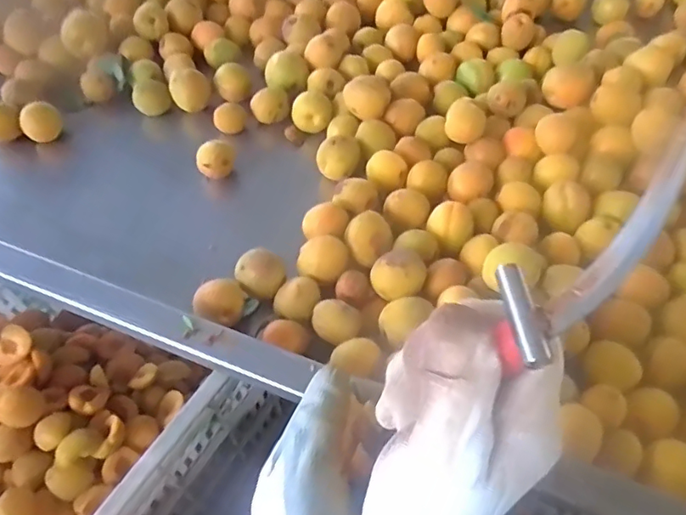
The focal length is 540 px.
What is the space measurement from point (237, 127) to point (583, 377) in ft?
1.334

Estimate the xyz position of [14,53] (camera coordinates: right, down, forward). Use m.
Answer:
(-0.392, -0.244, 0.646)

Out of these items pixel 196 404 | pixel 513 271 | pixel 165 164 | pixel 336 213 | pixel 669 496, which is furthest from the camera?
pixel 165 164

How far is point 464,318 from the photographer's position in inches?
7.05

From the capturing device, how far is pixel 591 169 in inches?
19.48

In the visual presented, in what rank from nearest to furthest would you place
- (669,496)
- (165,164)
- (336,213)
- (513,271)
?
1. (513,271)
2. (669,496)
3. (336,213)
4. (165,164)

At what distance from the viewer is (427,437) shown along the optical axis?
18.8cm

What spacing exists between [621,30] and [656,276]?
0.356m

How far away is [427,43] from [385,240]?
28.3cm

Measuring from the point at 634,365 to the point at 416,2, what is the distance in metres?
0.469

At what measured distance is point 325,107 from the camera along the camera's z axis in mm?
560

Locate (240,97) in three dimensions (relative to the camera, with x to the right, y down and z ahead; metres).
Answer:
(-0.113, -0.176, 0.597)

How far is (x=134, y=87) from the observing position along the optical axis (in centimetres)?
58.7

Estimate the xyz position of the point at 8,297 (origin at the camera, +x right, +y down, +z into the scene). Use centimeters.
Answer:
(-42.8, 5.1, 69.4)

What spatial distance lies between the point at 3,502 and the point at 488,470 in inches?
22.51

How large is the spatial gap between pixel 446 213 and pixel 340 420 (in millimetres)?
244

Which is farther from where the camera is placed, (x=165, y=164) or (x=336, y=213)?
(x=165, y=164)

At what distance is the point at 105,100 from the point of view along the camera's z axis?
1.988 feet

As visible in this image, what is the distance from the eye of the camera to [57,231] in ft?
1.864

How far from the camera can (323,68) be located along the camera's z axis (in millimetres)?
588

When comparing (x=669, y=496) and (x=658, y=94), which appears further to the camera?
(x=658, y=94)

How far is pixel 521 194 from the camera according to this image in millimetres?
478

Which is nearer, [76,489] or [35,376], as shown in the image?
[76,489]
